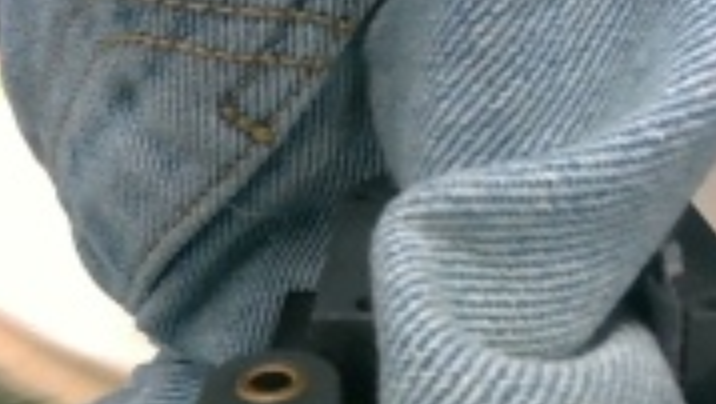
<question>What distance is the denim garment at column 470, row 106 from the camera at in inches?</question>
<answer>3.2</answer>
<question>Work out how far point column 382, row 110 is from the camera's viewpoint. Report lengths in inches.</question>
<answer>3.7</answer>
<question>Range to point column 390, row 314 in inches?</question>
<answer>3.0</answer>
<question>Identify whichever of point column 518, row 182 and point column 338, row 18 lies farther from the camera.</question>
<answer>point column 338, row 18</answer>
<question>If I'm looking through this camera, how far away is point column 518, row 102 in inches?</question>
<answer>3.2</answer>
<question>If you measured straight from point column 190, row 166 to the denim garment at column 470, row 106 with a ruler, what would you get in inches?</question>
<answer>1.7</answer>
